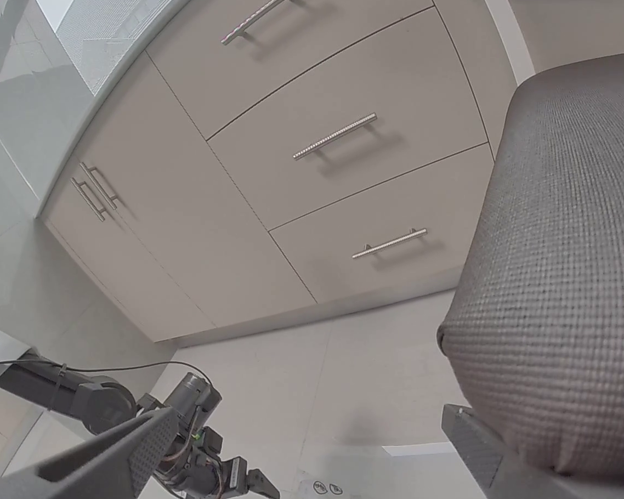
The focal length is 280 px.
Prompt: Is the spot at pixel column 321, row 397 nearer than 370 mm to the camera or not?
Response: No

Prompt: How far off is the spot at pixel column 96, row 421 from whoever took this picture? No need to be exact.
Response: Maybe 21 cm.

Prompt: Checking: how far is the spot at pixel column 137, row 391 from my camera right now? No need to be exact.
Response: The depth is 90 cm.

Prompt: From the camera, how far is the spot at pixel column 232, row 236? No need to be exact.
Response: 63 cm.

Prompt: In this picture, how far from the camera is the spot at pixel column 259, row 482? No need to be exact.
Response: About 29 cm.

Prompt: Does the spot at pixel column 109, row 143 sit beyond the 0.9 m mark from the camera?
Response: No

